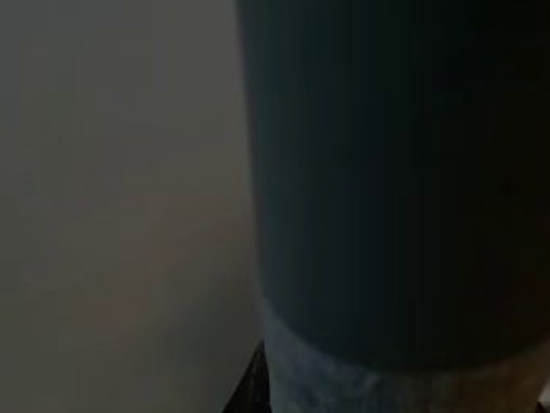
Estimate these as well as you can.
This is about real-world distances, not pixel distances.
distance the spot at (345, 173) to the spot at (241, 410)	3.5 centimetres
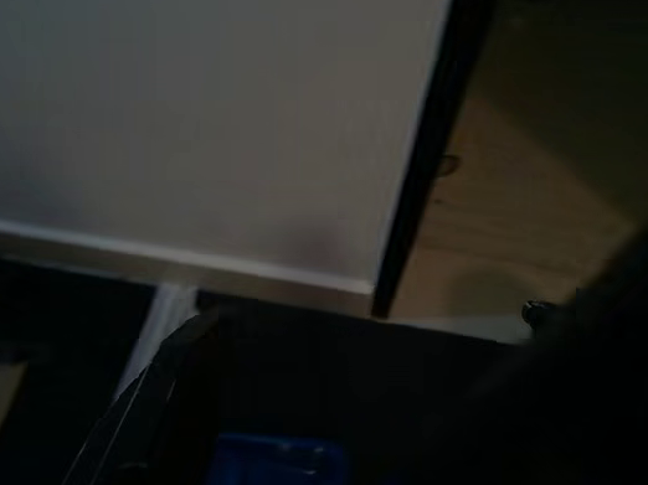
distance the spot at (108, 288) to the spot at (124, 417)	79.2 centimetres
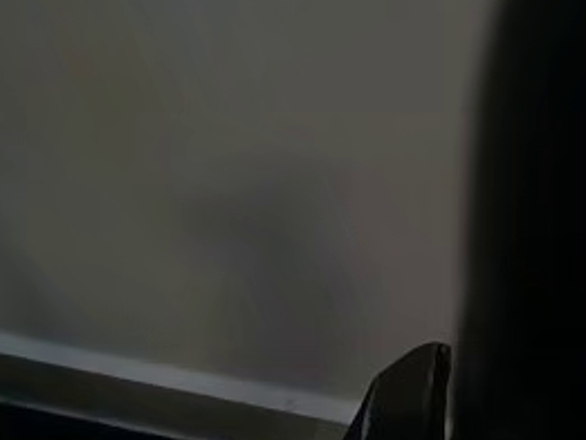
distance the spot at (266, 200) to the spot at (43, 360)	28.9 centimetres
